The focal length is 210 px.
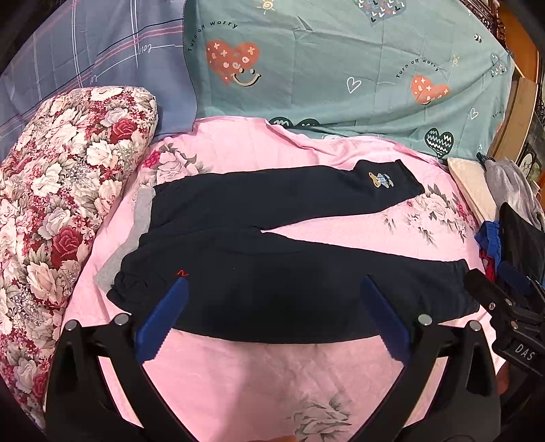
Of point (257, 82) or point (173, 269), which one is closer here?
point (173, 269)

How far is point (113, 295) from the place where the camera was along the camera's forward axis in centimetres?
22.7

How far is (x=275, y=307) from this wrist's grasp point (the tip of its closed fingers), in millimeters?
157

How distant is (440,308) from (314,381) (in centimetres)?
25.5

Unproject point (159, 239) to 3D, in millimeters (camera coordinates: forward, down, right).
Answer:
(288, 36, -174)

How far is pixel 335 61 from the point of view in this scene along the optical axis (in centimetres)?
42.0

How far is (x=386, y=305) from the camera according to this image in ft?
0.258

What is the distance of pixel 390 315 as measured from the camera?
73mm

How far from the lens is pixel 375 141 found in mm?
525

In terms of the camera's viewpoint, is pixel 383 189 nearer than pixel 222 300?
No

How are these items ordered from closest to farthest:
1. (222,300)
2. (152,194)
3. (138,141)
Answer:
1. (222,300)
2. (152,194)
3. (138,141)

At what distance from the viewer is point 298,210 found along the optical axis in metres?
0.368

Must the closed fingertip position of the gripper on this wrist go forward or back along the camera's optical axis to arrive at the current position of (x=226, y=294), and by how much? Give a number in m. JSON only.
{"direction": "forward", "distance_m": 0.137}

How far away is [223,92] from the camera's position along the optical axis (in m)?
0.526

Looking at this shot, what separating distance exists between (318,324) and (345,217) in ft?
0.701

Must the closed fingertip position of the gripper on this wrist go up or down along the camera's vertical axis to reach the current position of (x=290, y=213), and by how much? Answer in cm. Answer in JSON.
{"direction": "up", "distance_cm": 4.0}

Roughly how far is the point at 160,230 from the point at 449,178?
0.839 metres

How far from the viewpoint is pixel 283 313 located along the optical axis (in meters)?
0.257

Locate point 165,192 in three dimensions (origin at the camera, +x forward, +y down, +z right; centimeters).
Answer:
(35.3, -4.3, -19.9)

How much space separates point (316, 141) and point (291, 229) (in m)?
0.283

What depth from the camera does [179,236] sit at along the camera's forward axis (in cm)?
29.4

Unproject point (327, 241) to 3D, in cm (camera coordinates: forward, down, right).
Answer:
(34.9, 4.4, 9.4)

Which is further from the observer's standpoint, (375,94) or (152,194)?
(375,94)

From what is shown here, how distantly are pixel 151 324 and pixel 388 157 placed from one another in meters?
0.640

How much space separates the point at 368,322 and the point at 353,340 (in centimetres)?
3.4

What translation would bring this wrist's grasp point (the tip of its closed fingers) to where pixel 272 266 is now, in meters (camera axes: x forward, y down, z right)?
(0.172, 0.040, 0.001)

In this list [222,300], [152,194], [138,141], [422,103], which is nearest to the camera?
[222,300]
